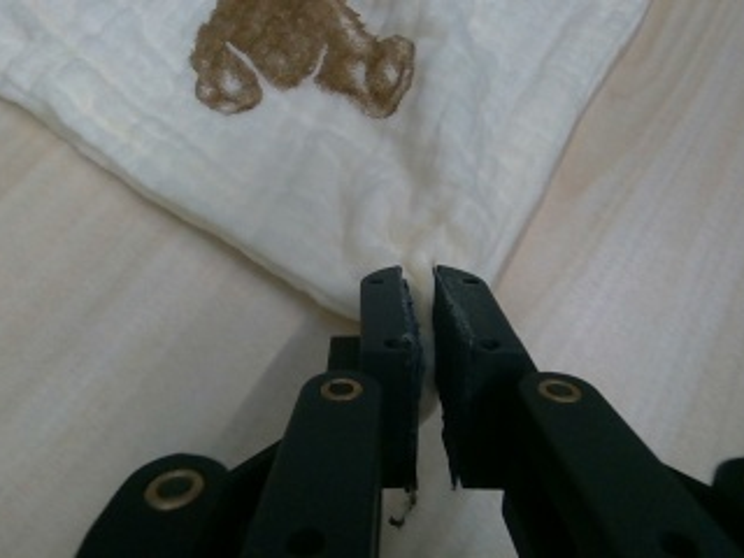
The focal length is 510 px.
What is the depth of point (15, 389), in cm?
10.9
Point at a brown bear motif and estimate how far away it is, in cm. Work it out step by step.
Location: (294, 36)
Endpoints: (191, 54), (412, 60)
Span in the image = √((412 - 191)² + (60 - 54)²) = 221 px
Real span ≈ 5.6 cm
Distance from the camera = focal length × real span / span in the image = 510 × 5.6 / 221 = 12.9 cm
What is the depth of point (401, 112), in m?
0.121
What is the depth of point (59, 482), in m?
0.104
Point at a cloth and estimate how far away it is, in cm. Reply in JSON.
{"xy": [342, 191], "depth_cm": 11.1}
